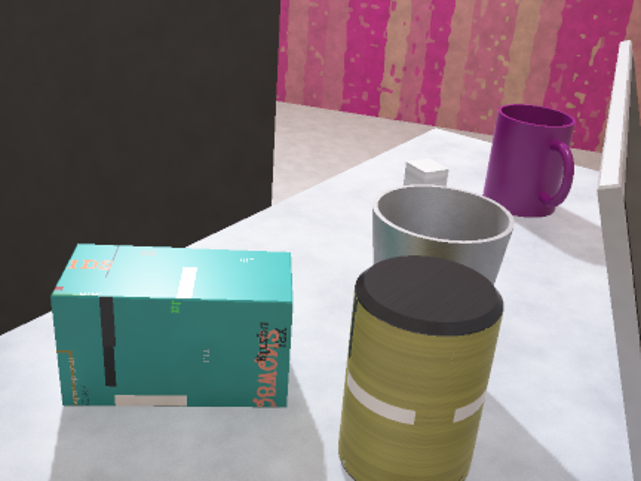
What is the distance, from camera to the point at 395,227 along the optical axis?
16.29 inches

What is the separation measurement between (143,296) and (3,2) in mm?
453

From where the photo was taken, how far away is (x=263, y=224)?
0.673 metres

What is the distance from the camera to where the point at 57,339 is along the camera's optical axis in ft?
1.357

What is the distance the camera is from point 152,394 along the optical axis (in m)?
0.433

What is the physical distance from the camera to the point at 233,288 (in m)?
0.421

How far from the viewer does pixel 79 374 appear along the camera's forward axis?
1.393 feet

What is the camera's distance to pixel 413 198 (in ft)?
1.559

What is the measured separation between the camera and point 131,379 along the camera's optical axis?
0.428 m

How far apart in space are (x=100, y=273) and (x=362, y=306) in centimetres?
16.2

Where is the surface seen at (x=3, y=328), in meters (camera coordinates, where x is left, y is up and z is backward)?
(0.345, -0.097, -0.838)

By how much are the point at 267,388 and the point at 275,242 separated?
8.77 inches

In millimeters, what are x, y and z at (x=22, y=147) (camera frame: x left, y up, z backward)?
(304, 94, -790)
